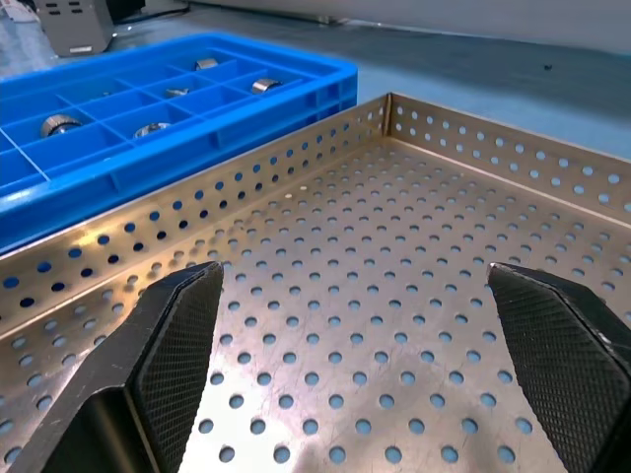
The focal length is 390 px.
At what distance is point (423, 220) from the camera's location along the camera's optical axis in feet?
0.861

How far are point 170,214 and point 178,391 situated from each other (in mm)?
184

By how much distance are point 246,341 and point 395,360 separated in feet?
0.236

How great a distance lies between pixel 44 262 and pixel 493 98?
438 mm

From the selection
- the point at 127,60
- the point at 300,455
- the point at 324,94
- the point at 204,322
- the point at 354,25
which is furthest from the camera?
the point at 354,25

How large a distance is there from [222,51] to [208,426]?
0.402m

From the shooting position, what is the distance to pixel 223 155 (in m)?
0.260

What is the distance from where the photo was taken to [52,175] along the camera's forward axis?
252 millimetres

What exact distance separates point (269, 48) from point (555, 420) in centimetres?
40.1

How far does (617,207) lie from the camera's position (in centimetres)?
25.4

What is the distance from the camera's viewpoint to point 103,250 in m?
0.219

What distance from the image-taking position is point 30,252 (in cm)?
19.4

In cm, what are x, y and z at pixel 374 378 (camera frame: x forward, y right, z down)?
(17.4, 3.0, 6.3)

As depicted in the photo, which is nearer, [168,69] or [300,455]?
[300,455]

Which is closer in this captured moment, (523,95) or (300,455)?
(300,455)

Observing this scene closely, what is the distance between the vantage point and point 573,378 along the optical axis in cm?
6.9

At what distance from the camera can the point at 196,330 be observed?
8.2 cm

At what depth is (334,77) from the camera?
0.318 metres

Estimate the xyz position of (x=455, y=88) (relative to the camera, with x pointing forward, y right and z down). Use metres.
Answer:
(0.448, 0.171, -0.173)

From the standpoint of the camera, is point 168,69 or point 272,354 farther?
point 168,69

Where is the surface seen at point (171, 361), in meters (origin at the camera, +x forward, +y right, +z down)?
(0.068, -0.024, 0.022)

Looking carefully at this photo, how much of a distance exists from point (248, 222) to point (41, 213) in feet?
0.386

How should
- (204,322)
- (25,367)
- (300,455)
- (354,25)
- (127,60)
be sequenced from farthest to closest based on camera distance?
(354,25), (127,60), (25,367), (300,455), (204,322)
